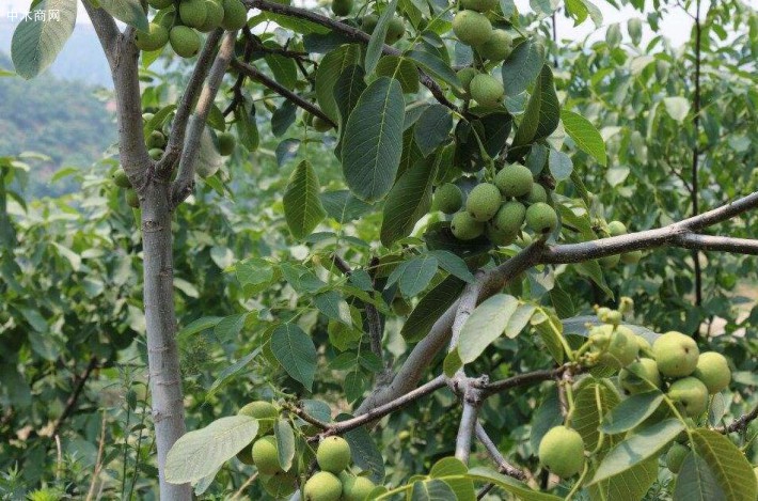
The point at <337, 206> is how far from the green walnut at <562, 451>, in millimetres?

Somewhere around 735 millimetres.

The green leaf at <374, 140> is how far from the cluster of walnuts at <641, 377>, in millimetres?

Somewhere around 461 millimetres.

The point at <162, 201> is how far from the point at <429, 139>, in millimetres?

Somewhere around 338 millimetres.

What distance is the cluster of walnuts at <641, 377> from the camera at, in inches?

I'd estimate 46.2 inches.

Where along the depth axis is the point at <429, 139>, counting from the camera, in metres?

Roughly 1.562 metres.

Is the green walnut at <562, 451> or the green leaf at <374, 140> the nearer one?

The green walnut.

